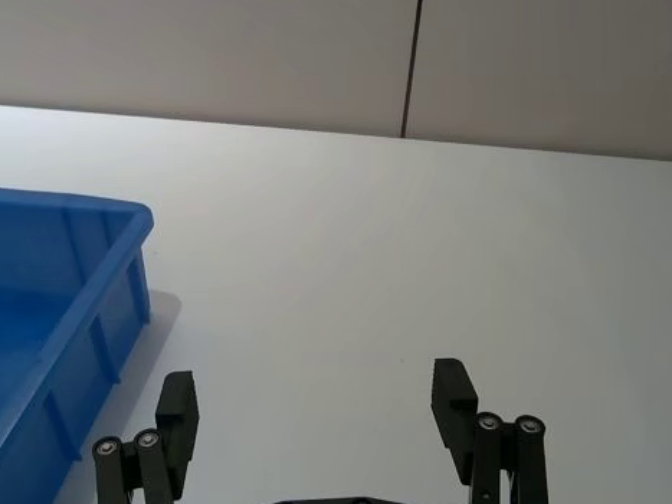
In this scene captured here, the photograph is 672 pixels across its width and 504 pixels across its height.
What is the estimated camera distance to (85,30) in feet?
1.70

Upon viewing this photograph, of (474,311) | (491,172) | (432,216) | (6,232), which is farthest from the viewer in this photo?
(491,172)

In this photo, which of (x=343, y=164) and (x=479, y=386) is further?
(x=343, y=164)

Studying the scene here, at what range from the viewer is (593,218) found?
452mm

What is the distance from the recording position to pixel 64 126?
53.1 cm

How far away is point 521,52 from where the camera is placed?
49.6 cm

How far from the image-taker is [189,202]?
0.44 meters

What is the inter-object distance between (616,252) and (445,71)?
0.704ft

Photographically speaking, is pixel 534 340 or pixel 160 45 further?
pixel 160 45

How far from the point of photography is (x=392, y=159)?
513 mm

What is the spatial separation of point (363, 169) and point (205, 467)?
0.986 feet

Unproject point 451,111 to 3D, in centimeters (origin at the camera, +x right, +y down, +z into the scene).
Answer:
(10.7, -13.2, 53.5)

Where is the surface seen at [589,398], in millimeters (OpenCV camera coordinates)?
(135, 78, 314)

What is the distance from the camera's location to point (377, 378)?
0.32m

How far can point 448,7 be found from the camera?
1.575 ft

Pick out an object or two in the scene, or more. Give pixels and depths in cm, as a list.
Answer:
- white table (445, 222): 43.7 cm

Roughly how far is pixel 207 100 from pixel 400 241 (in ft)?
0.86
